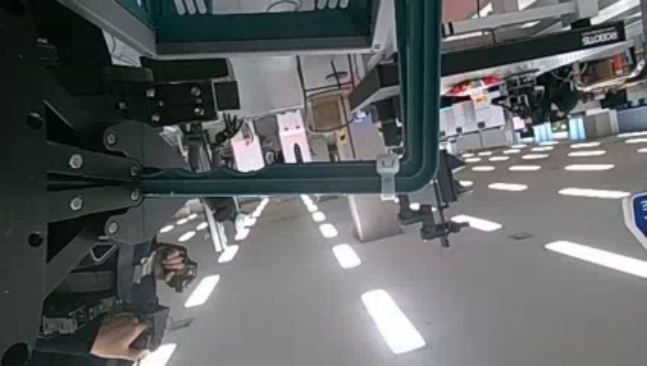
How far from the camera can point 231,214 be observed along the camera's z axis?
242.6 centimetres

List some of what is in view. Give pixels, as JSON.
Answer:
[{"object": "handle", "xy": [275, 176]}]

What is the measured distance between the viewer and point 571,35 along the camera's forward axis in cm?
144.9

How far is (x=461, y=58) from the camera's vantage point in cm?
142.4
